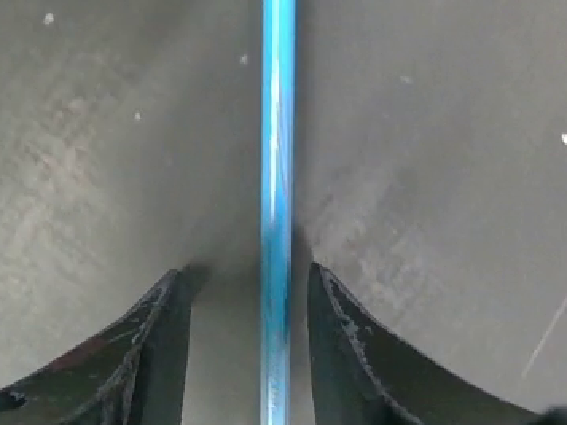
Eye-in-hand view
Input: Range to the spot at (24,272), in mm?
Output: 146
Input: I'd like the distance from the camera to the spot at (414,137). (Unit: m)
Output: 0.154
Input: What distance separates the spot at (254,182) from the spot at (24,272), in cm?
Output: 5.9
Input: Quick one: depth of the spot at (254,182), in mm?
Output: 150
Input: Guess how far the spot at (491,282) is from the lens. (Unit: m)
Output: 0.165
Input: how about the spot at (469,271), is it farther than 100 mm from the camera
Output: Yep
